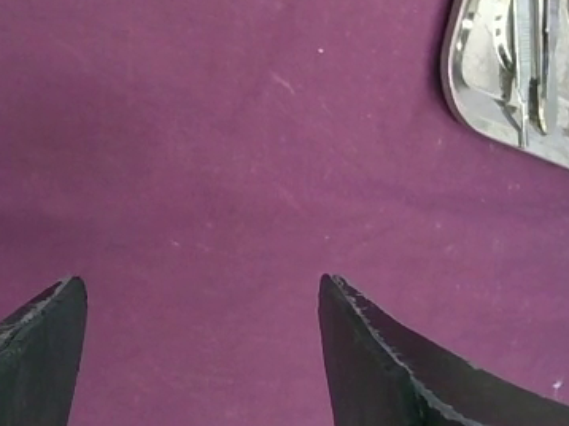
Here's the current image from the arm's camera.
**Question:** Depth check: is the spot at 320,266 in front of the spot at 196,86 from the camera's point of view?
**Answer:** nope

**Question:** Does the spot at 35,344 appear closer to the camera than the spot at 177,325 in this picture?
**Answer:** yep

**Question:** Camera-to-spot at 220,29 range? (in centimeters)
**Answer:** 22.8 cm

